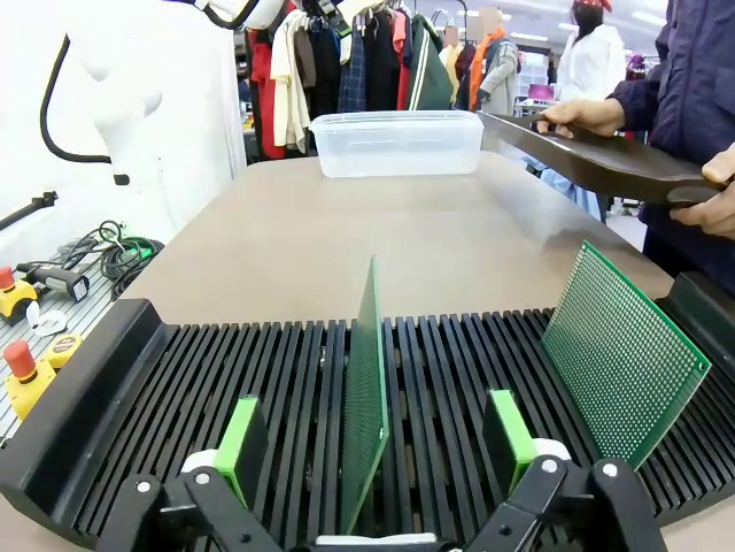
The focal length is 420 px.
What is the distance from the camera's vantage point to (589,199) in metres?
1.807

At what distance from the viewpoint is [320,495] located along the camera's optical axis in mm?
163

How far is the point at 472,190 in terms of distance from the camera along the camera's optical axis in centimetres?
65.1

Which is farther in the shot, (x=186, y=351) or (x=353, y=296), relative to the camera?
(x=353, y=296)

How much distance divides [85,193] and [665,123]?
172.6 centimetres

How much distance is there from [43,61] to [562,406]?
5.963ft

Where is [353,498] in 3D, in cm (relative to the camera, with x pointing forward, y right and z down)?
(15.0, -0.6, 8.5)

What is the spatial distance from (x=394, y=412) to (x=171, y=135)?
200.8cm

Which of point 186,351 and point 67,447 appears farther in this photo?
point 186,351

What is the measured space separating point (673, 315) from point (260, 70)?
207.4cm

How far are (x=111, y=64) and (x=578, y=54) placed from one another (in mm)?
2264

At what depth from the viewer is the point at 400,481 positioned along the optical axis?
169 mm

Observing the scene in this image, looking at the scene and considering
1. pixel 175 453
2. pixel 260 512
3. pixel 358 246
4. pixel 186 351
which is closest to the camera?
pixel 260 512

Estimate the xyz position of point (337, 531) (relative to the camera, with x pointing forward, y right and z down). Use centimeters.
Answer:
(14.6, -1.2, 9.9)

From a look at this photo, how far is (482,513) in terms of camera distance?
150mm

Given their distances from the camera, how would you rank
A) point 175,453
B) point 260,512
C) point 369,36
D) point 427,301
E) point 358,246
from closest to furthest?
point 260,512 < point 175,453 < point 427,301 < point 358,246 < point 369,36

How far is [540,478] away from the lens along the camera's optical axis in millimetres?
87

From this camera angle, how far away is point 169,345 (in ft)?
0.886

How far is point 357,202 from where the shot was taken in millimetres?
609

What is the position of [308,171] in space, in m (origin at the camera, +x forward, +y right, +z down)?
(0.827, -0.123, -0.233)

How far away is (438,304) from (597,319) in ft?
0.503

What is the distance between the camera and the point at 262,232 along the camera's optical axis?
51.4 cm

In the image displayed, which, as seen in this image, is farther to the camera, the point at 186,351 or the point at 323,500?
the point at 186,351
